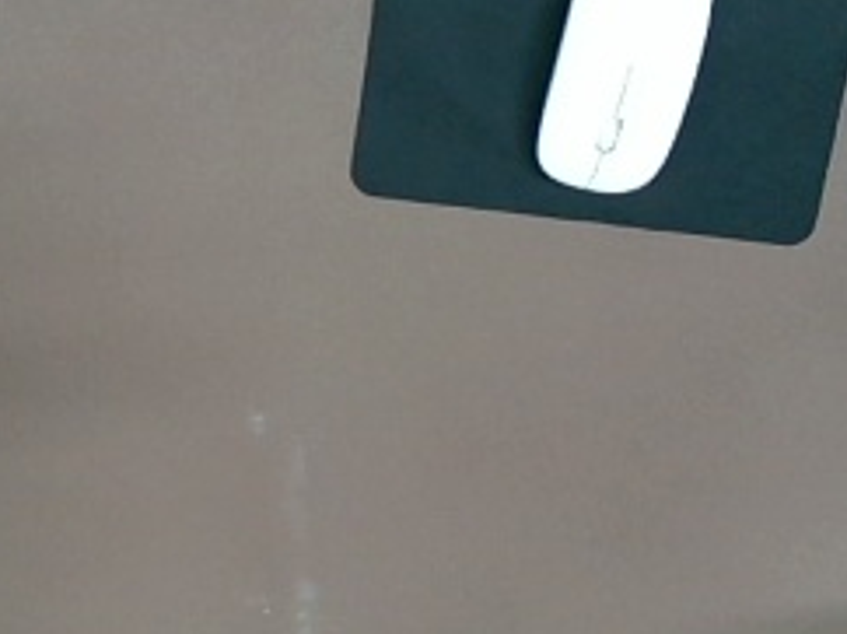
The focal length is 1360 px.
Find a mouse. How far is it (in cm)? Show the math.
Location: (638, 19)
Edge pixels: (562, 43), (695, 76)
Apparent size = sqrt((695 - 562)**2 + (76 - 43)**2) = 137 px
True size ~ 5.8 cm
Distance = focal length * true size / apparent size = 1360 * 5.8 / 137 = 57.6 cm
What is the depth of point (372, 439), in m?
0.605
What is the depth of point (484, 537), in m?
0.621
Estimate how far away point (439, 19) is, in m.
0.562
